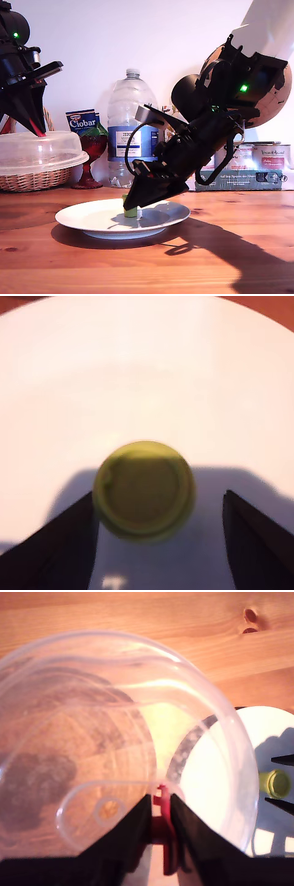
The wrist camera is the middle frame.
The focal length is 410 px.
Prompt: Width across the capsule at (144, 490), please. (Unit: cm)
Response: 3.0cm.

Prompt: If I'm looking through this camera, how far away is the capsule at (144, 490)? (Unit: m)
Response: 0.122m.

